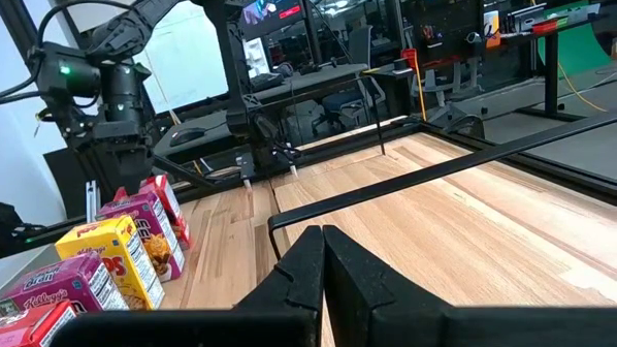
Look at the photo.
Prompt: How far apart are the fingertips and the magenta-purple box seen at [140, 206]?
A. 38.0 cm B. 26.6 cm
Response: A

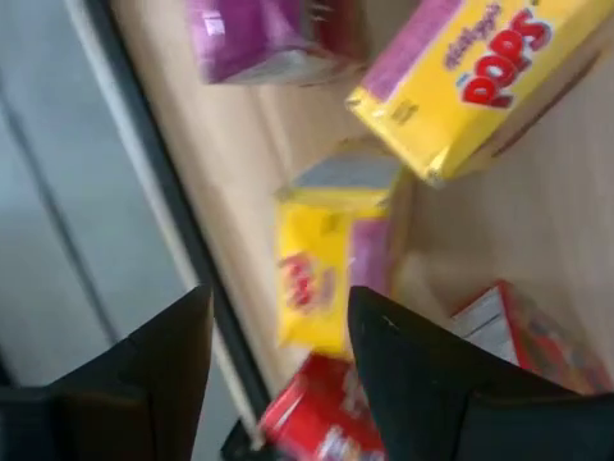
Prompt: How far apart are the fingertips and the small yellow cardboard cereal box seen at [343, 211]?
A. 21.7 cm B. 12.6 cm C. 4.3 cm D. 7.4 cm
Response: C

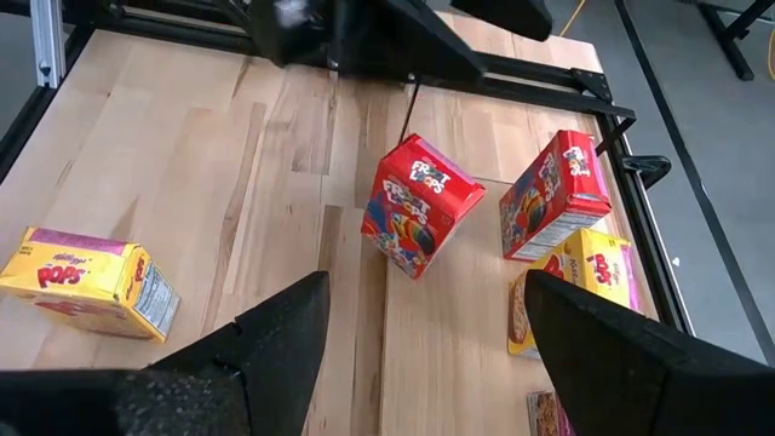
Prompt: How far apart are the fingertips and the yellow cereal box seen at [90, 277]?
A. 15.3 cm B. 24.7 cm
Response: B

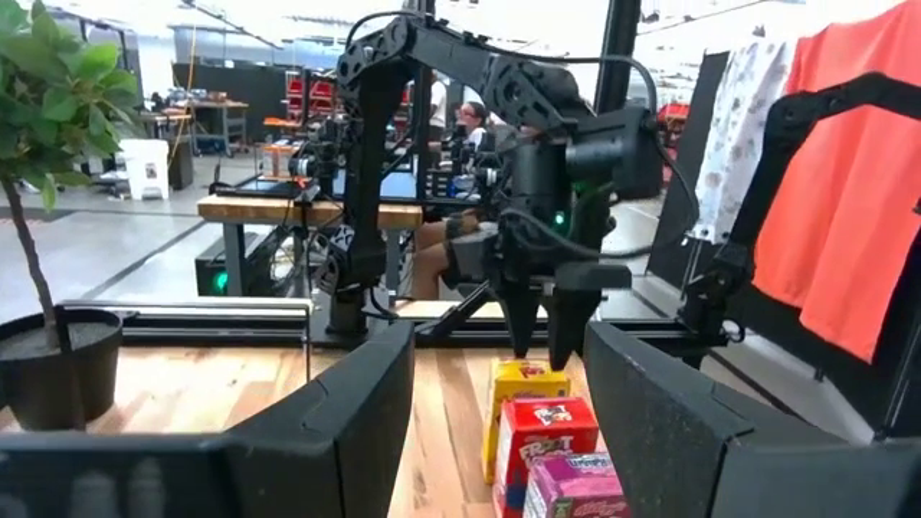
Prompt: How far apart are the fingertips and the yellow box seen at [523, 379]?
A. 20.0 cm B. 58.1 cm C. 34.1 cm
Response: C

